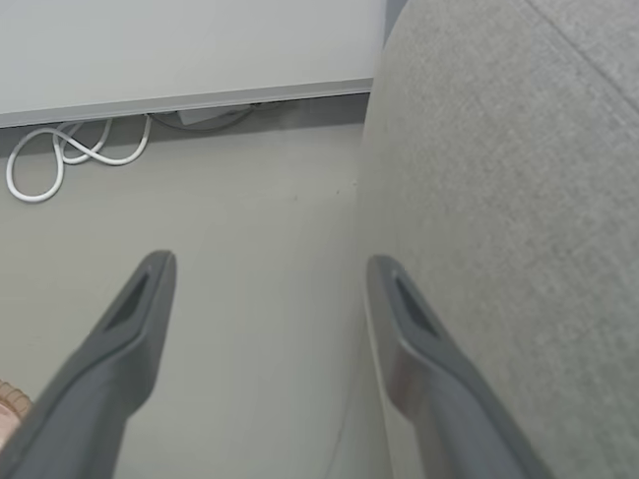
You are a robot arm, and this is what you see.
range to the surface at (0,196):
59.6 cm.
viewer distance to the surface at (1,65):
53.6 cm.
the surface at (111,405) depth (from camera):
7.2 cm.
